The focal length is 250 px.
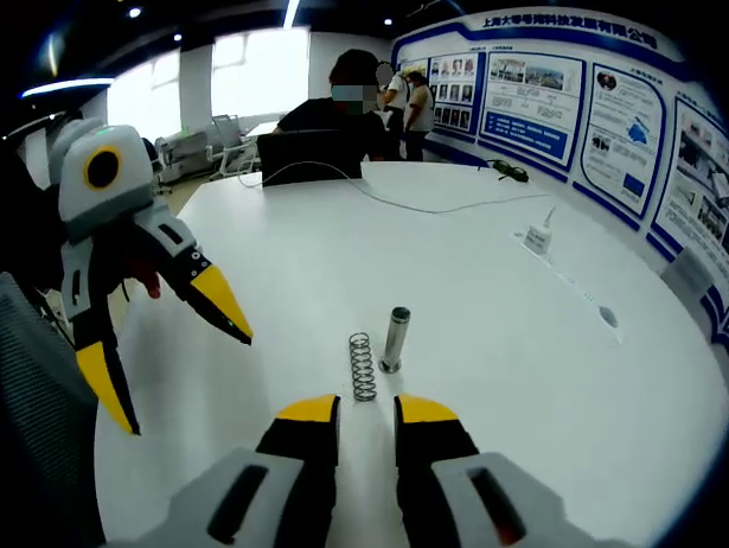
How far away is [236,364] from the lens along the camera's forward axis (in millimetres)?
167

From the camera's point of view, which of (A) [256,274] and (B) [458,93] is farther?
(B) [458,93]

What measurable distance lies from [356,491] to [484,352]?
0.148 meters

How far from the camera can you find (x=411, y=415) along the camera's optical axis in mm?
82

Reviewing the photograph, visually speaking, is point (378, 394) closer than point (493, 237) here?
Yes

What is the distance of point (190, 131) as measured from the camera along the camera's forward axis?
3.029 metres

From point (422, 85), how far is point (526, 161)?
1359mm

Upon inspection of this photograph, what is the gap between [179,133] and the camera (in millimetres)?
2909

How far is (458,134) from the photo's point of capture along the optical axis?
261.6 cm

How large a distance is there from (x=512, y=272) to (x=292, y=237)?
11.58 inches

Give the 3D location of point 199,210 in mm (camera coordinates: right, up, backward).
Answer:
(-325, 127, -405)

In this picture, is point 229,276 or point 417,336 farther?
point 229,276

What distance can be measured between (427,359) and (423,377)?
1.7 cm

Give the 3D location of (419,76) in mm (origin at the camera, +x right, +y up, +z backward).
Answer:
(594, 2203, -2091)

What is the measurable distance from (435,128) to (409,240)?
3.465 meters

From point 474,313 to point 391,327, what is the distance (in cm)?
12.0

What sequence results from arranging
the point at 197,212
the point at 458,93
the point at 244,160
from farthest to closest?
1. the point at 458,93
2. the point at 244,160
3. the point at 197,212

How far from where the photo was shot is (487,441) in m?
0.125

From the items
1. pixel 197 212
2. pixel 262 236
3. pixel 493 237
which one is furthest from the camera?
pixel 197 212

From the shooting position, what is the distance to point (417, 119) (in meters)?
2.291

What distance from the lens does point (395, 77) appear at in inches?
69.64

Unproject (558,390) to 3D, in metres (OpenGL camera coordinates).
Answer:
(0.168, -0.100, -0.149)

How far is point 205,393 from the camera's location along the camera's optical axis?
14.3 centimetres
